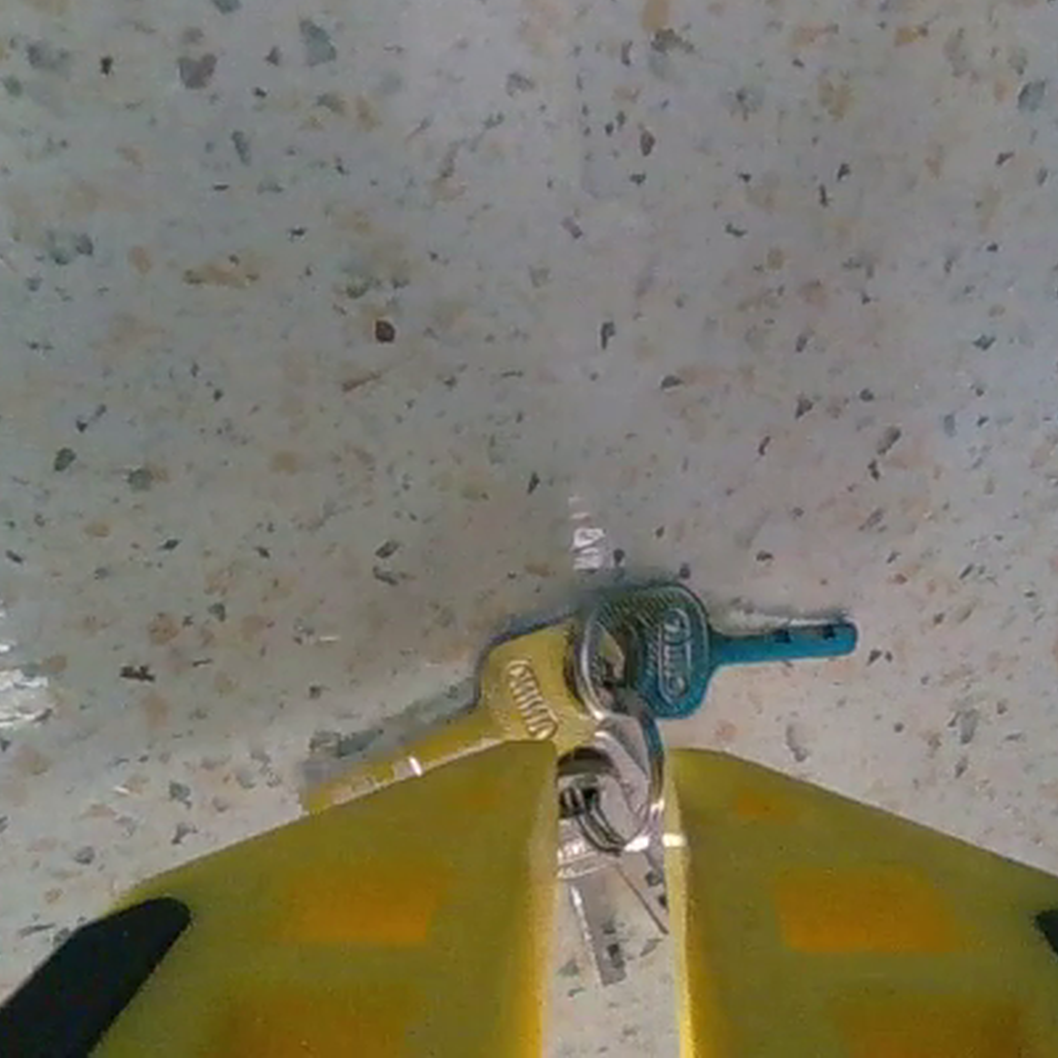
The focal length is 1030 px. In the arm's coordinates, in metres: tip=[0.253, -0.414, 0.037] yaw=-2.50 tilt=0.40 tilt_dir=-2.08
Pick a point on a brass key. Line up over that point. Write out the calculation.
Brass key: pixel (517, 689)
Spot straight below the gripper: (544, 690)
Error right in the image ≈ -0.002 m
Error up in the image ≈ 0.000 m
Image right, in the arm's axes = (cos(yaw), sin(yaw)) = (cos(-2.50), sin(-2.50)) = (-0.801, -0.598)
Image up, in the arm's axes = (-sin(yaw), cos(yaw)) = (0.598, -0.801)
Move = error right × image right + error up × image up = -0.002 × (-0.801, -0.598) + 0.000 × (0.598, -0.801) = (0.002, 0.001) m
Goal = tip + move = (0.253, -0.414) + (0.002, 0.001) = (0.255, -0.413) m
Length of the move = √(0.002² + 0.001²) = 0.002 m
Lined up to begin with (within 0.02 m)? 0.002 < 0.02, so yes
